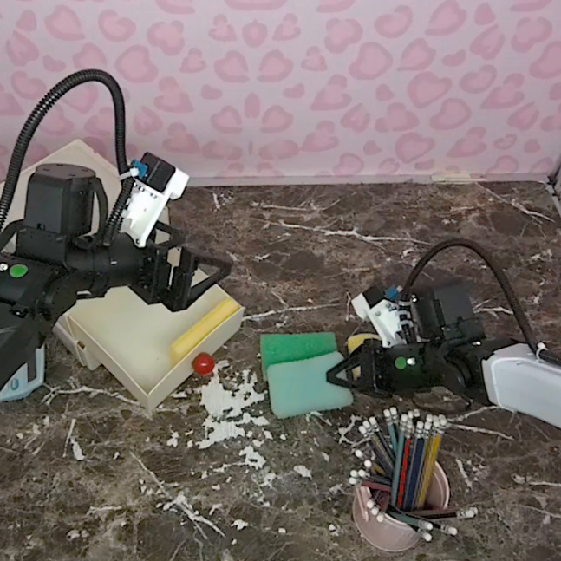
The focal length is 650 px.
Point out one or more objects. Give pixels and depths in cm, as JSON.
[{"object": "pink pencil cup", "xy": [380, 533], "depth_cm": 82.5}, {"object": "bundle of coloured pencils", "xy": [396, 455], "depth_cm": 77.7}]
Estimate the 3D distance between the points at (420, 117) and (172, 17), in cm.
48.0
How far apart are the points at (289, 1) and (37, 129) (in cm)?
60.8
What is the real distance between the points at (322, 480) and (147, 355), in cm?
29.4
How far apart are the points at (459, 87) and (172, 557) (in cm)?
86.8
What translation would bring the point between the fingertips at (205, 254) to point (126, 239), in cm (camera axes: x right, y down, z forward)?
-8.2, -1.8, -7.5
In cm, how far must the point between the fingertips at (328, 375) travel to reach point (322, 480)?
14.0
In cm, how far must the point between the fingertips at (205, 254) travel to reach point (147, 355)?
23.8
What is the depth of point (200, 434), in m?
0.92
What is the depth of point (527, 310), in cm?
105.0
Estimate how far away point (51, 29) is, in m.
1.03
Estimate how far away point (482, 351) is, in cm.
68.6
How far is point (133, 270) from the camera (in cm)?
67.2
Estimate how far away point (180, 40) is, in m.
1.05
